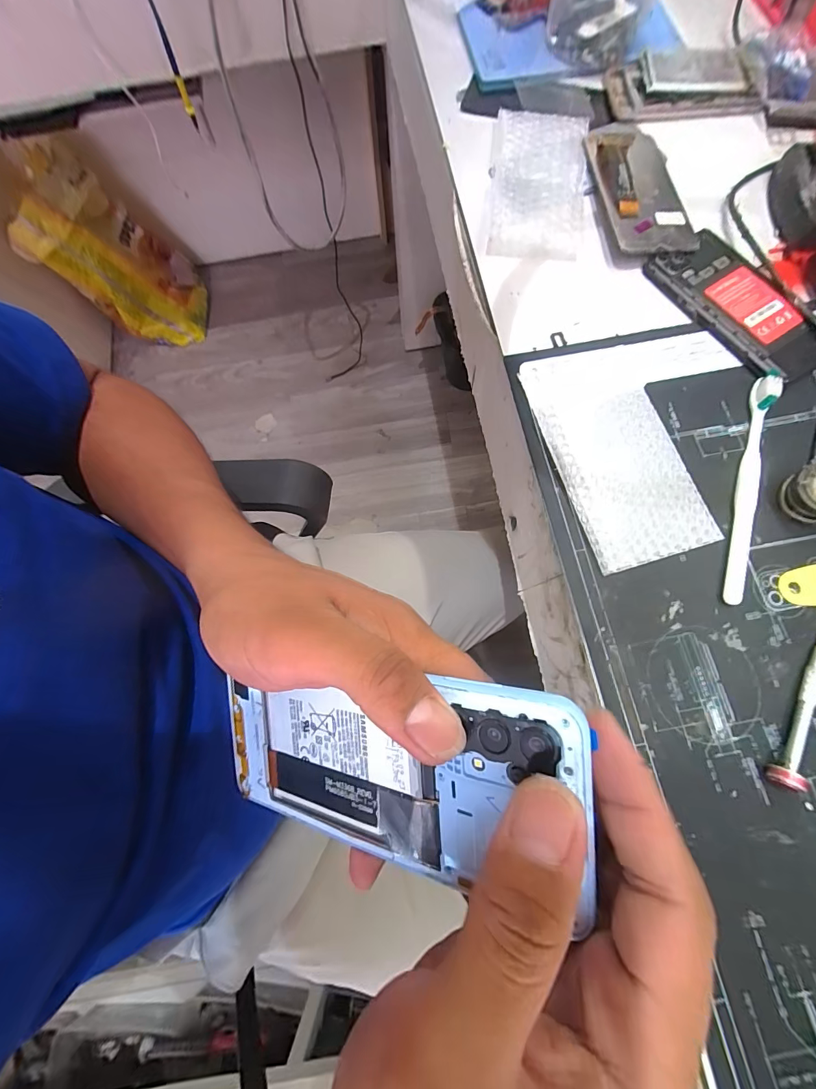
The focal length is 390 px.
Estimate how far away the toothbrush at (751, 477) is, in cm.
28.2
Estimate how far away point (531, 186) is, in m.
0.36
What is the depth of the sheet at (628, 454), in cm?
29.7
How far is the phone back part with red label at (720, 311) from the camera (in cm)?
32.4
